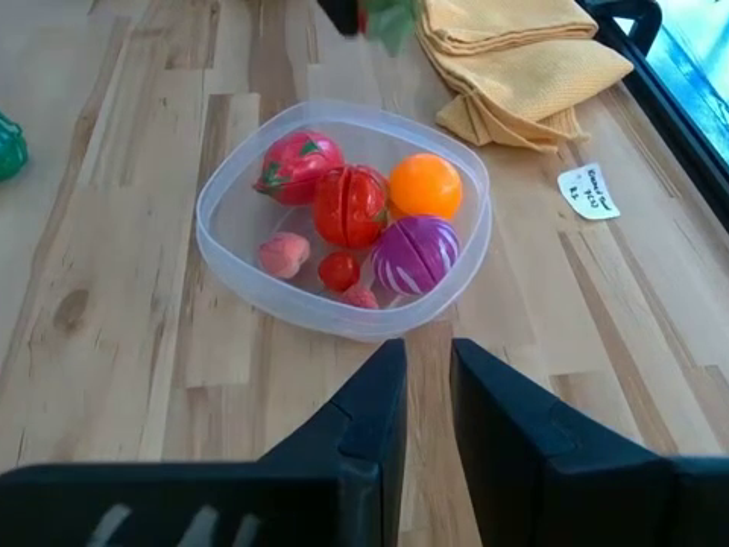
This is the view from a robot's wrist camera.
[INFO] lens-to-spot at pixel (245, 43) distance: 50.9 centimeters
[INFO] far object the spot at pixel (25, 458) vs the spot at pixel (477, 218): The spot at pixel (477, 218)
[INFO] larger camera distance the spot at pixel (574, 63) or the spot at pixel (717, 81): The spot at pixel (717, 81)
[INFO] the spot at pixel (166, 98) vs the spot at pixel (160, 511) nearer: The spot at pixel (160, 511)
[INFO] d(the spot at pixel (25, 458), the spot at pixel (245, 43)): 41.8 centimeters
